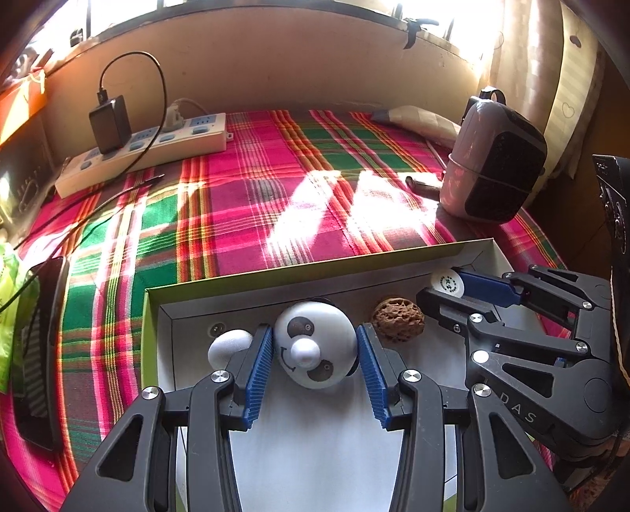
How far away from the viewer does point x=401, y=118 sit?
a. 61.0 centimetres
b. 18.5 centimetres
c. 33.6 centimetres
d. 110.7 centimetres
c
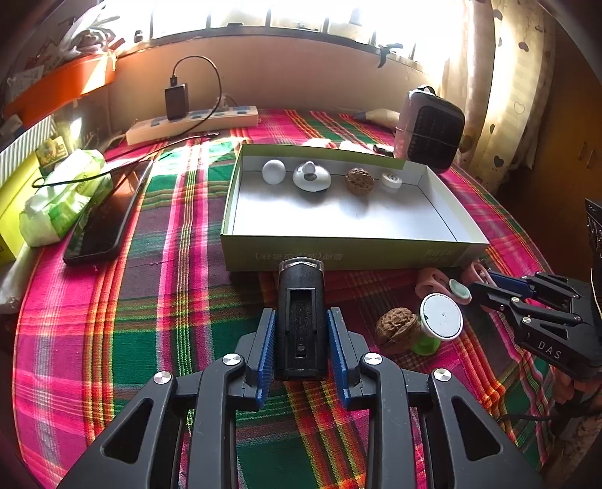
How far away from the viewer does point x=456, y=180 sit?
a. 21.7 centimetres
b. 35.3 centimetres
b
